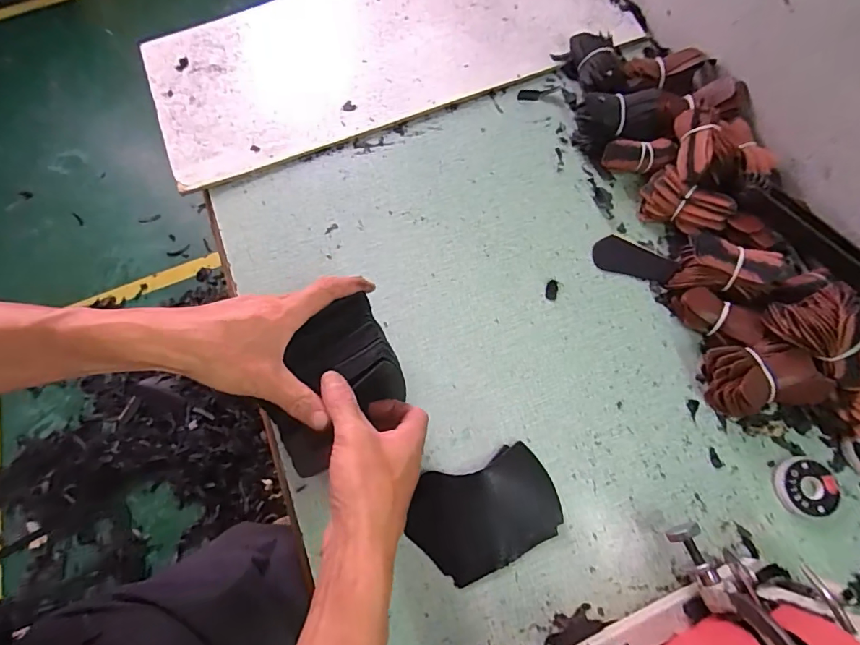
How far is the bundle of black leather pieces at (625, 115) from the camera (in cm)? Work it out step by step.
Opposite edges: (575, 113), (688, 107)
True size ≈ 12.1 cm
Size in the image = sqrt((688 - 575)^2 + (113 - 107)^2) = 113 px
Focal length ≈ 460 px
Depth = focal length * true size / size in the image = 460 * 12.1 / 113 = 49.3 cm
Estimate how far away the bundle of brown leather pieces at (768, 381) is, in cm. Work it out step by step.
Opposite edges: (703, 383), (834, 381)
True size ≈ 11.6 cm
Size in the image = sqrt((834 - 703)^2 + (383 - 381)^2) = 131 px
Depth = focal length * true size / size in the image = 460 * 11.6 / 131 = 40.7 cm
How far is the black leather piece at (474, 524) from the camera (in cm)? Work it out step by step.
Opposite edges: (409, 540), (546, 469)
True size ≈ 13.0 cm
Size in the image = sqrt((546 - 409)^2 + (540 - 469)^2) = 154 px
Depth = focal length * true size / size in the image = 460 * 13.0 / 154 = 38.8 cm
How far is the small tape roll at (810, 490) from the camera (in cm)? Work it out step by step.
Opposite edges: (772, 487), (839, 487)
True size ≈ 5.7 cm
Size in the image = 839 - 772 = 67 px
Depth = focal length * true size / size in the image = 460 * 5.7 / 67 = 39.1 cm
